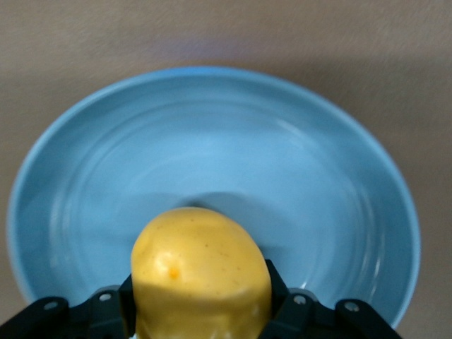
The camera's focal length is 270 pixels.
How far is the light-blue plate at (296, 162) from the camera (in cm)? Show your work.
Actual span ~ 19.3 cm
Opposite edges: (17, 177), (414, 205)
Apparent span = sqrt((414 - 17)**2 + (205 - 177)**2) = 398 px
Distance = focal length * actual span / apparent span = 270 * 19.3 / 398 = 13.1 cm
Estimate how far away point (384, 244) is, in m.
0.142
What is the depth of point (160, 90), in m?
0.119
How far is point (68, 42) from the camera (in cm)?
12.5
